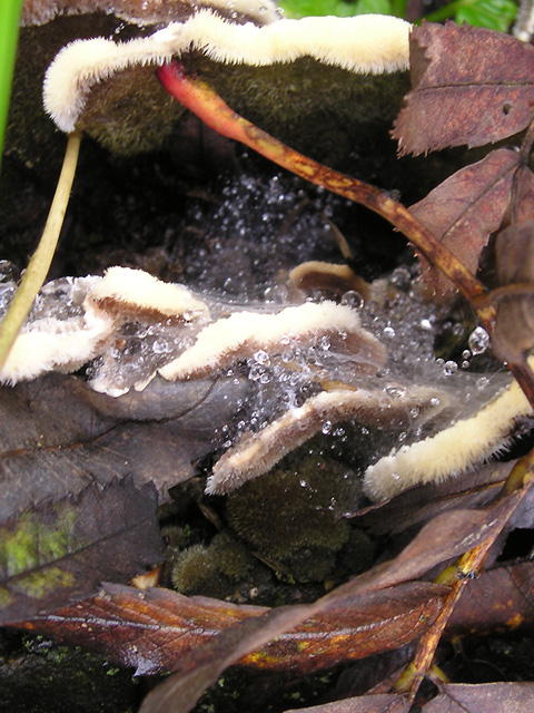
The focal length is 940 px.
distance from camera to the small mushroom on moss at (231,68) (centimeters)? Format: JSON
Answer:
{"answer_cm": 13.9}
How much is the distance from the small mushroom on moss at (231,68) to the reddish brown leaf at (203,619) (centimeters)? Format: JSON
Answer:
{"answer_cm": 7.8}
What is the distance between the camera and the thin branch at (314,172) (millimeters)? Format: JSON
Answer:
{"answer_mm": 133}
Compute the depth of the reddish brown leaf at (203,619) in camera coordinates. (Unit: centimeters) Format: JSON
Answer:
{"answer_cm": 11.8}
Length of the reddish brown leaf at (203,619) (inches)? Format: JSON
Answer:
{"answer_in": 2.0}
